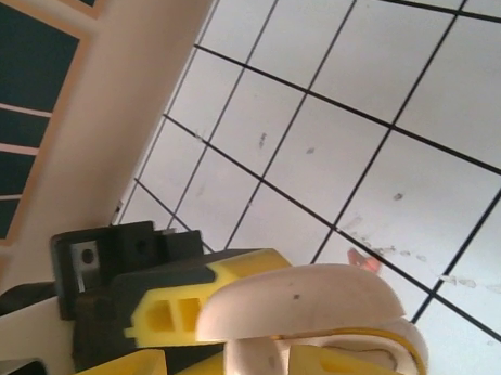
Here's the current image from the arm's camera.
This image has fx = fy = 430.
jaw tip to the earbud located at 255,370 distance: 2.0 cm
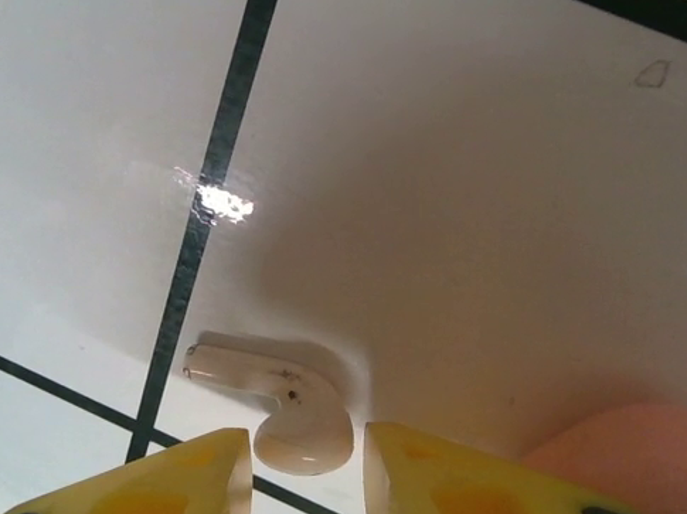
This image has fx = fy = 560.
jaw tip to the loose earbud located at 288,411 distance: 0.8 cm
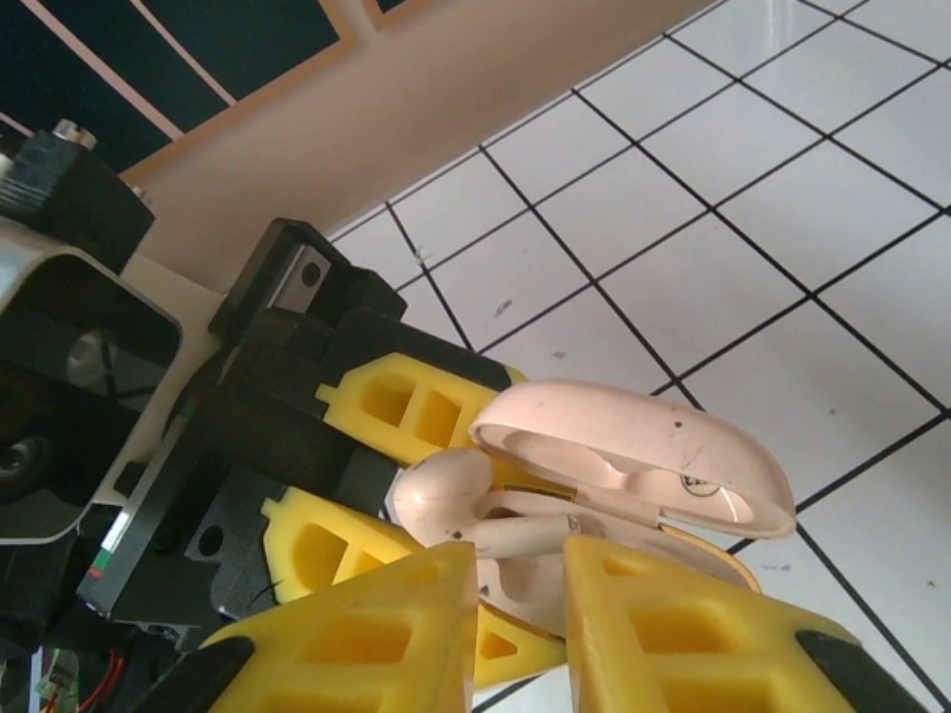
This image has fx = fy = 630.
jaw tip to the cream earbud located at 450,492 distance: 1.6 cm
